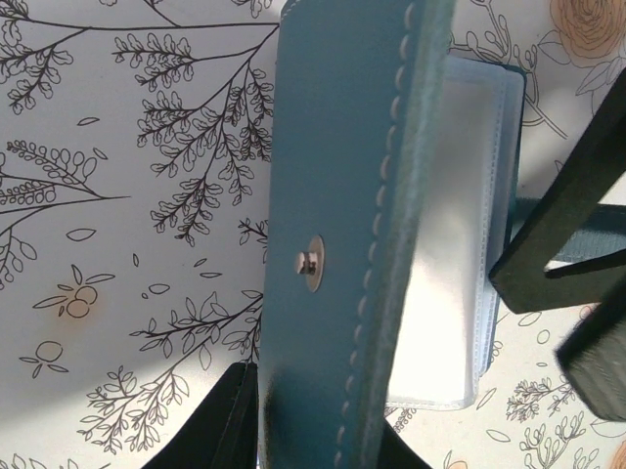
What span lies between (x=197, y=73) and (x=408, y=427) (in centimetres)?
13.3

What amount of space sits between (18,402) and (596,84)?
0.210m

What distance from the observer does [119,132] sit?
0.329 ft

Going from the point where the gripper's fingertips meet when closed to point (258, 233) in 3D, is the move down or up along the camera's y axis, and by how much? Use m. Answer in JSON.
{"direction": "up", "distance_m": 0.035}

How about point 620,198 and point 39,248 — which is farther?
point 620,198

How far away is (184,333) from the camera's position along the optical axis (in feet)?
0.374

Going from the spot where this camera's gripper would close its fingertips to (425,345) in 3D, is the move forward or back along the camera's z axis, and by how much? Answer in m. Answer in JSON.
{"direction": "forward", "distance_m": 0.025}

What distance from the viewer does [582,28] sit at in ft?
0.505

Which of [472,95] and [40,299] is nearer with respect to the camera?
[40,299]

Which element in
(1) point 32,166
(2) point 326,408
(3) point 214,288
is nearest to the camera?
(2) point 326,408

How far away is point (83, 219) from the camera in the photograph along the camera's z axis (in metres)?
0.100

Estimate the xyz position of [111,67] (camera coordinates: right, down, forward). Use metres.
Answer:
(-0.048, -0.040, 0.098)

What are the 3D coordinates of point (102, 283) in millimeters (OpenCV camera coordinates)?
(-54, 13, 104)

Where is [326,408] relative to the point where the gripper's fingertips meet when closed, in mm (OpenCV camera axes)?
(7, -9, -34)

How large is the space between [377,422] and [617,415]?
5.7cm

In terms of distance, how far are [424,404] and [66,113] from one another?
0.396 feet

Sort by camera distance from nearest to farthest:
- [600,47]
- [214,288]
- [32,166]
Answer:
1. [32,166]
2. [214,288]
3. [600,47]

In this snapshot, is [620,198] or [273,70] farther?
[620,198]

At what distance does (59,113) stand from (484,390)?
0.164 metres

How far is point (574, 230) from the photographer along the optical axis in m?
0.122

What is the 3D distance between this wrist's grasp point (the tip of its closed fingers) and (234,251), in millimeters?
40

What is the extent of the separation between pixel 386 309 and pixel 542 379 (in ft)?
0.508

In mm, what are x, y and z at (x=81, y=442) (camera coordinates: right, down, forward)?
(-61, 55, 107)

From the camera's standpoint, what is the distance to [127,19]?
97 mm

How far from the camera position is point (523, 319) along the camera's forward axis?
164 millimetres

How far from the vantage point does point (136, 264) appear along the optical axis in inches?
4.19

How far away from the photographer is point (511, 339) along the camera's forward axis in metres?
0.163
